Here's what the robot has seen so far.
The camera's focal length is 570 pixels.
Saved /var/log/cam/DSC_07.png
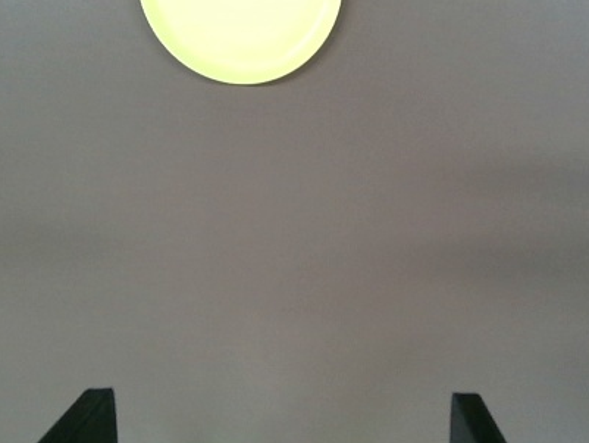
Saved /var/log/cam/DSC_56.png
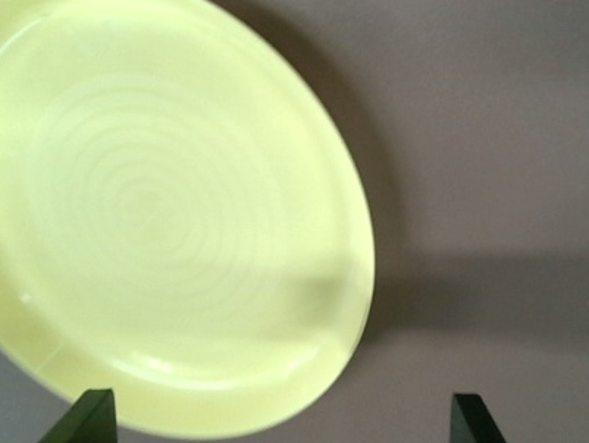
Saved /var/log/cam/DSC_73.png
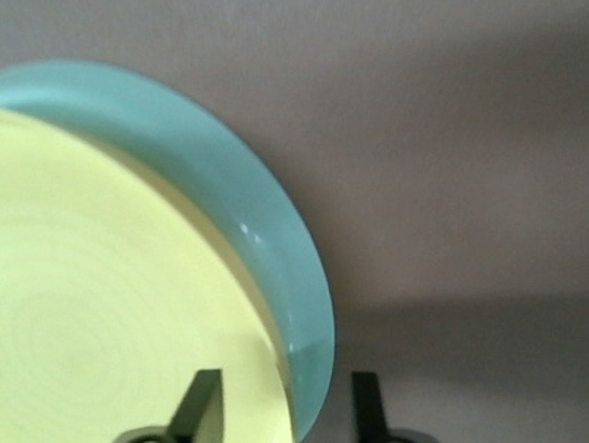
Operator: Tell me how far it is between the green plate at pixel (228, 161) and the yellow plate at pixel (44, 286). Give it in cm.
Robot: Around 8.6 centimetres, point to point.
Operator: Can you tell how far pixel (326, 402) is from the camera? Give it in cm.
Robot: It's 20.8 centimetres away.
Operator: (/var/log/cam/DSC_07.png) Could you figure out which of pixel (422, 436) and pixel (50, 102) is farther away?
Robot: I think pixel (422, 436).
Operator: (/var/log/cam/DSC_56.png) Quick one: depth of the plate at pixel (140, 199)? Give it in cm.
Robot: Around 21.7 centimetres.
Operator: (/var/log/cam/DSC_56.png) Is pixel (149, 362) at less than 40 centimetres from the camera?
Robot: yes
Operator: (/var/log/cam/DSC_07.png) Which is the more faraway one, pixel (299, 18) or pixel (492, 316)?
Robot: Pixel (492, 316) is farther.
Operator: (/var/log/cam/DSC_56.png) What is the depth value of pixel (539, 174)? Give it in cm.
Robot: Roughly 17.2 centimetres.
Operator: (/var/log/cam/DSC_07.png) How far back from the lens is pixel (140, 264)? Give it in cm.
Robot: 62.1 centimetres.
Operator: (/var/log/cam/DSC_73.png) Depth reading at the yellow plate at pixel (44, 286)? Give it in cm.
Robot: The camera is 21.0 centimetres from the yellow plate at pixel (44, 286).
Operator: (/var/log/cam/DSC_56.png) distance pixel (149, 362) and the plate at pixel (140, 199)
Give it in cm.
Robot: The distance is about 7.9 centimetres.
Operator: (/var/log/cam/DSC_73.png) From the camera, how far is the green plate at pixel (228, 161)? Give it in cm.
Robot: 18.1 centimetres.
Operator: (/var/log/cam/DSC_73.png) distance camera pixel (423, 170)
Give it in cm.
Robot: Roughly 16.5 centimetres from the viewpoint.
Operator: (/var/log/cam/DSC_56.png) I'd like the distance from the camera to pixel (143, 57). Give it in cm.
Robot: It's roughly 18.9 centimetres from the lens.
